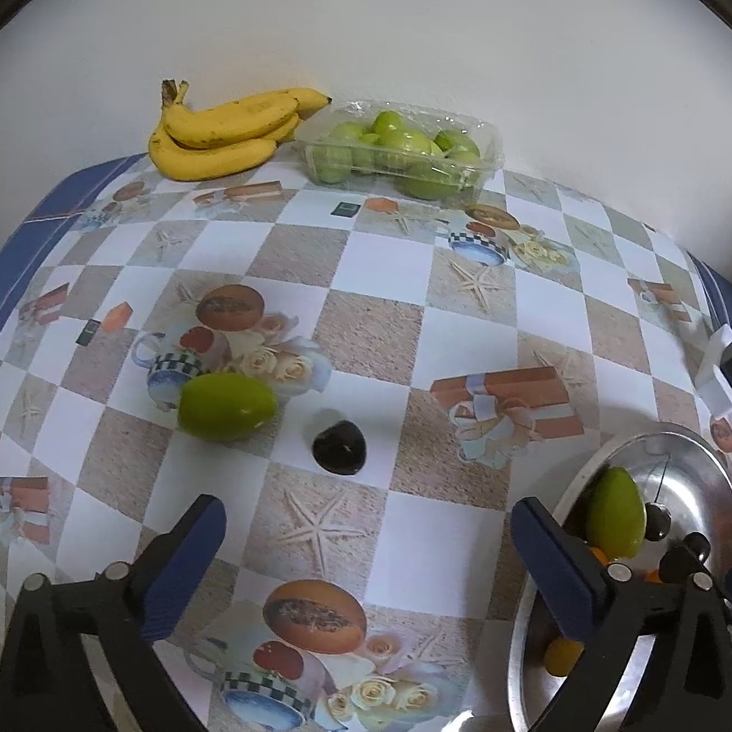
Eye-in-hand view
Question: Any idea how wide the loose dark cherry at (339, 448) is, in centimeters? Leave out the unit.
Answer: 2.7

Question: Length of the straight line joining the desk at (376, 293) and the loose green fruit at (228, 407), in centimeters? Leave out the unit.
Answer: 12.5

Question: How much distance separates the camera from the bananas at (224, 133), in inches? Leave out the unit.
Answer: 10.2

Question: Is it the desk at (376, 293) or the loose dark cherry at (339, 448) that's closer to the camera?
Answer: loose dark cherry

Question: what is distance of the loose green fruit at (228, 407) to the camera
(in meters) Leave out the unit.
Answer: 0.162

